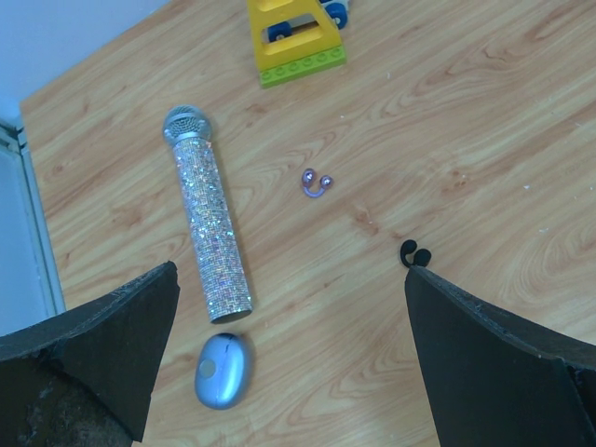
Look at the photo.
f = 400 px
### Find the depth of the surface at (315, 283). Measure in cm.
37cm

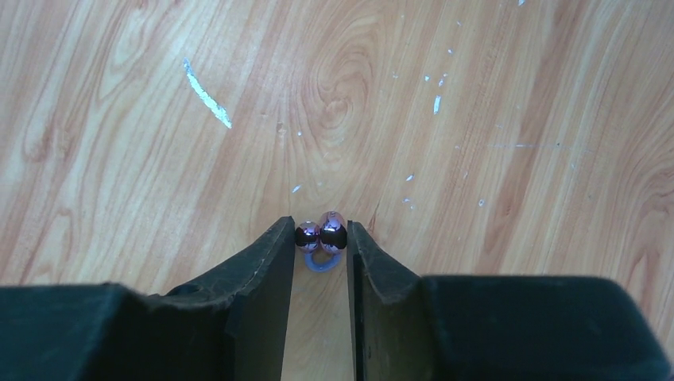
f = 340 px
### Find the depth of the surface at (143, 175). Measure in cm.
14cm

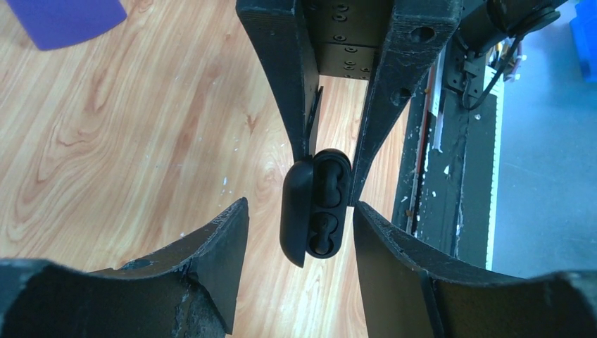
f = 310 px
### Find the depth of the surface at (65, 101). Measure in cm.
30cm

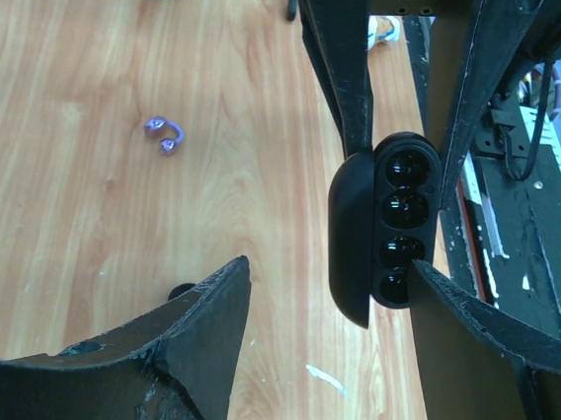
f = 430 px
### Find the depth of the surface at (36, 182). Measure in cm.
30cm

